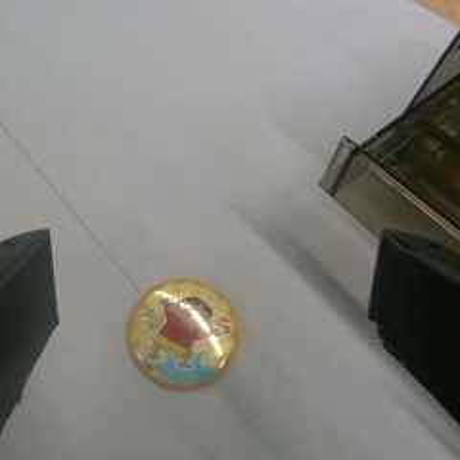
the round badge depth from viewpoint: 165 millimeters
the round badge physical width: 43 millimeters
